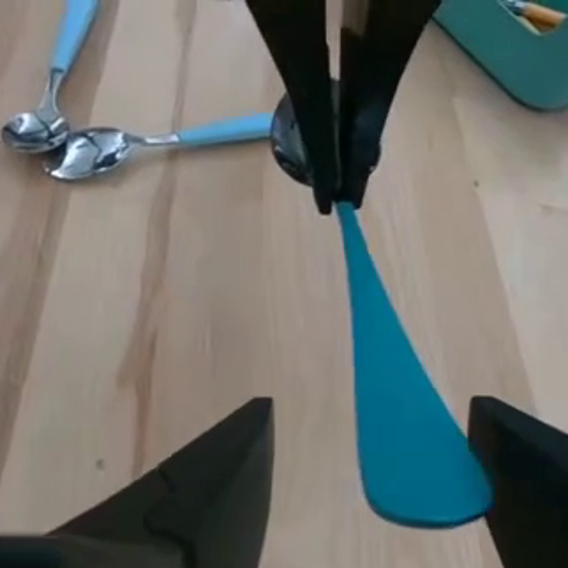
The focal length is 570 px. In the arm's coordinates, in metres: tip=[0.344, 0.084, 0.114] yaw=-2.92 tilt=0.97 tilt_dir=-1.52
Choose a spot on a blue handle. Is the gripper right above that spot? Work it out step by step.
Blue handle: pixel (404, 424)
Going straight down, the gripper lands at: (371, 416)
Gap right in the picture ≈ 0.003 m
Gap up in the picture ≈ -0.005 m
Picture right, in the arm's axes = (cos(yaw), sin(yaw)) = (cos(-2.92), sin(-2.92)) = (-0.976, -0.220)
Picture up, in the arm's axes = (-sin(yaw), cos(yaw)) = (0.220, -0.976)
Move = gap right × picture right + gap up × picture up = 0.003 × (-0.976, -0.220) + (-0.005) × (0.220, -0.976) = (-0.004, 0.004) m
Goal = tip + move = (0.344, 0.084) + (-0.004, 0.004) = (0.340, 0.088) m
Distance to move = √((-0.004)² + 0.004²) = 0.006 m
Lined up (within 0.02 m)? 0.006 < 0.02, so yes
